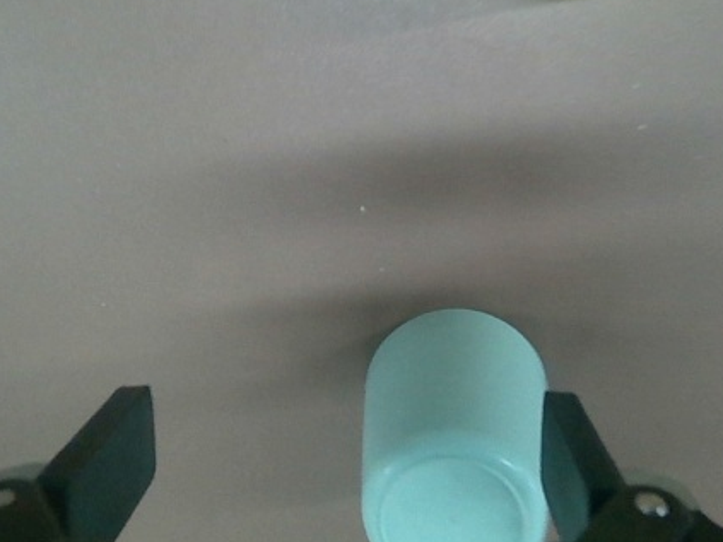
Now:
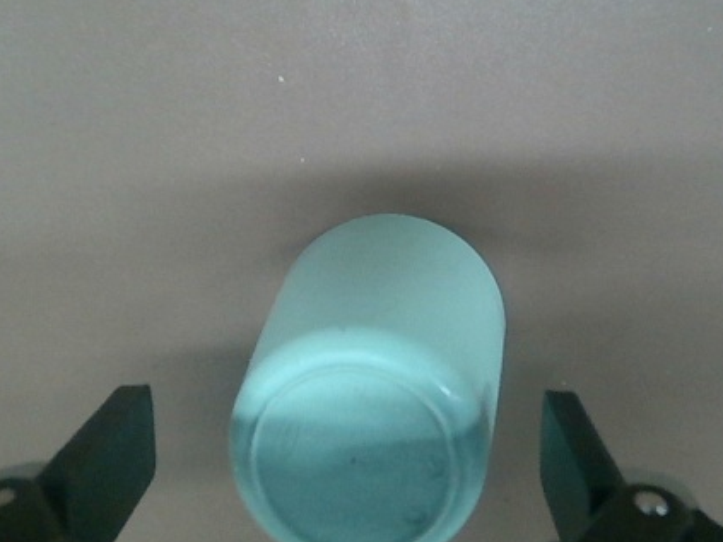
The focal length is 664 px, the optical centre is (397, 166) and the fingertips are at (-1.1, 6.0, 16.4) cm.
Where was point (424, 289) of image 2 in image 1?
[487, 385]
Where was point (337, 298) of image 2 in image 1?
[422, 401]
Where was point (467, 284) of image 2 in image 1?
[517, 370]
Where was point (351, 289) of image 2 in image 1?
[431, 391]
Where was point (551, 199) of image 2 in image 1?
[579, 289]
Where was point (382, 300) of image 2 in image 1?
[455, 399]
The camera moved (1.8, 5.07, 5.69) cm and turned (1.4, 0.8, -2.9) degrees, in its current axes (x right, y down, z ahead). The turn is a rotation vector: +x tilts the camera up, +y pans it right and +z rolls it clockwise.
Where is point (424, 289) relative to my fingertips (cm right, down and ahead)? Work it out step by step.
Match in image 1: (487, 385)
Lens distortion: small
Without the rotation = (487, 385) rotated by (-1.4, -0.8, 2.9) degrees = (467, 407)
Parallax in y = 407 - 289 = 118 px
Pixels from centre = 407 - 166 = 241 px
Depth = (focal length × move down - pixels from centre × move ahead) / parallax = (664 × 5.07 - 241 × 5.69) / 118 = (3366.48 - 1371.29) / 118 = 1995.19 / 118 = 16.9 cm
Right of the camera = (x - centre x) × depth / focal length = (424 - 397) × 16.9 / 664 = 0.7 cm
Down from the camera = (y - centre y) × depth / focal length = (289 - 166) × 16.9 / 664 = 3.1 cm
From the fingertips = (right, down, depth) - fingertips = (0.7, 3.1, 16.9) - (-1.1, 6.0, 16.4) = (1.8, -2.9, 0.5) cm
Between the fingers? no
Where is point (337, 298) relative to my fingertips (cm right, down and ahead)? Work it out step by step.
Match in image 1: (422, 401)
Lens distortion: small
Without the rotation = (422, 401) rotated by (-1.4, -0.8, 2.9) degrees = (400, 420)
Parallax in y = 420 - 298 = 122 px
Pixels from centre = 420 - 166 = 254 px
Depth = (focal length × move down - pixels from centre × move ahead) / parallax = (664 × 5.07 - 254 × 5.69) / 122 = (3366.48 - 1445.26) / 122 = 1921.22 / 122 = 15.7 cm
Right of the camera = (x - centre x) × depth / focal length = (337 - 397) × 15.7 / 664 = -1.4 cm
Down from the camera = (y - centre y) × depth / focal length = (298 - 166) × 15.7 / 664 = 3.1 cm
From the fingertips = (right, down, depth) - fingertips = (-1.4, 3.1, 15.7) - (-1.1, 6.0, 16.4) = (-0.3, -2.9, -0.7) cm
Between the fingers? no
